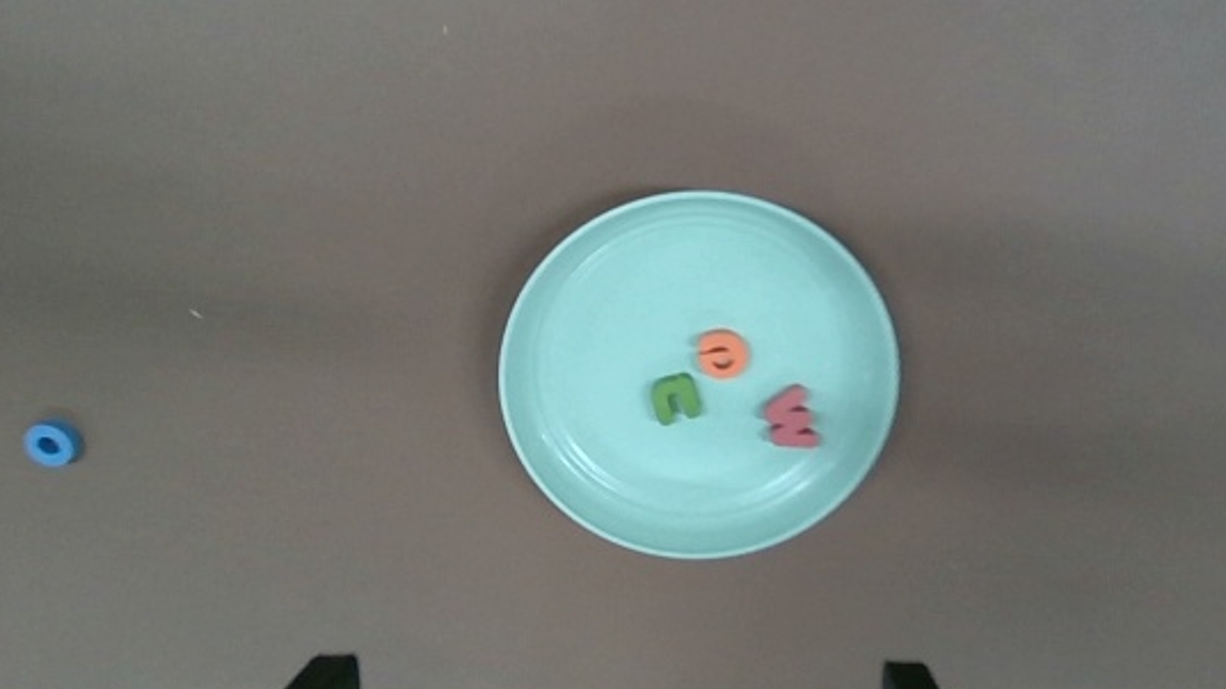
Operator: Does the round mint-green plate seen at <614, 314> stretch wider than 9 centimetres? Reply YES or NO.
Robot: YES
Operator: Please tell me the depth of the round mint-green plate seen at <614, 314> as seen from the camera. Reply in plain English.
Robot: The round mint-green plate seen at <614, 314> appears at a camera distance of 448 millimetres.
